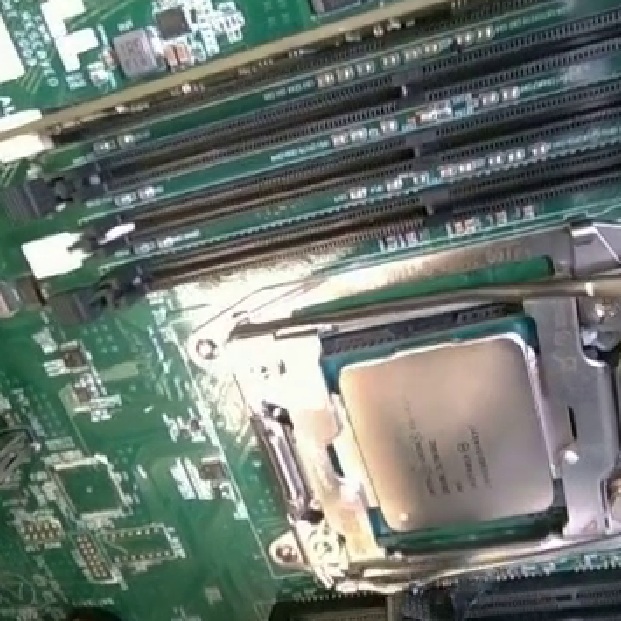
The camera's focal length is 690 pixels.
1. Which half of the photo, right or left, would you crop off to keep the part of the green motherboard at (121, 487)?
Right.
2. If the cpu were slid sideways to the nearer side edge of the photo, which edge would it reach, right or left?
Right.
